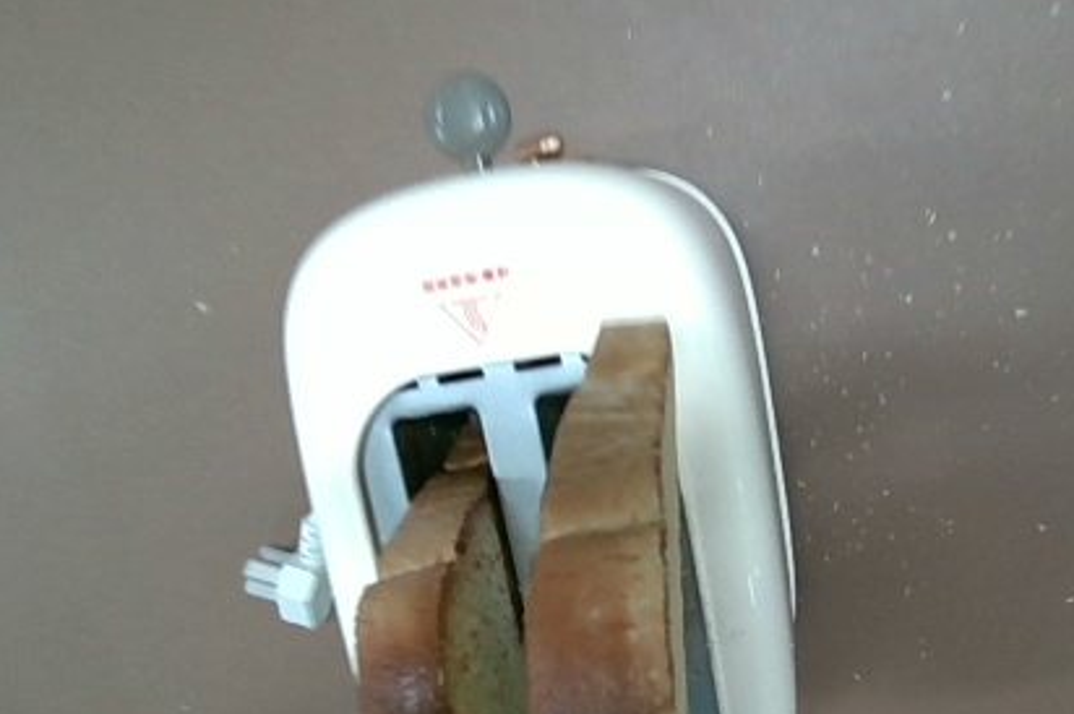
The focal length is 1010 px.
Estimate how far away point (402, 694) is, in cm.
21.6
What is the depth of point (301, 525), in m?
0.46
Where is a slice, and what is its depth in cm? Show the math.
Pixel: (603, 598)
Opposite edges: (524, 608), (680, 602)
Span in the image = √((680 − 524)² + (608 − 602)²) = 156 px
Real span ≈ 2.0 cm
Depth = focal length × real span ÷ span in the image = 1010 × 2.0 ÷ 156 = 12.9 cm
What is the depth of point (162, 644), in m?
0.48
